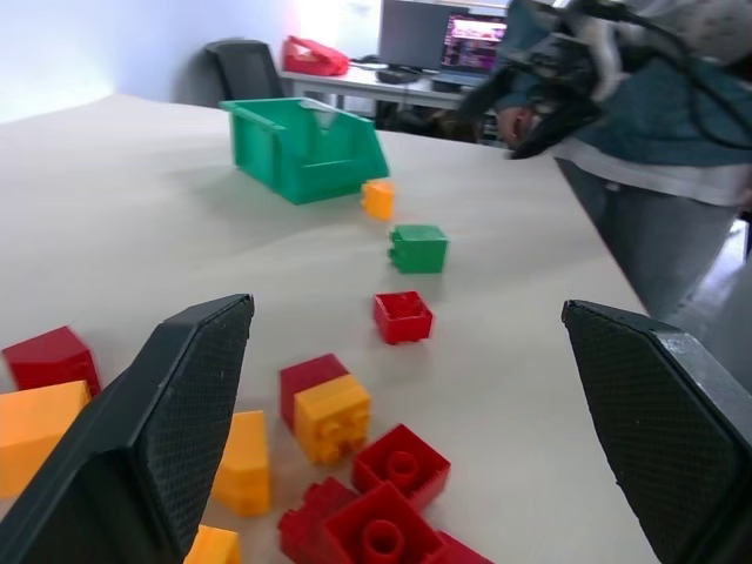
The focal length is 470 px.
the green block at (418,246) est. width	44 mm
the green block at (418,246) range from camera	353 mm
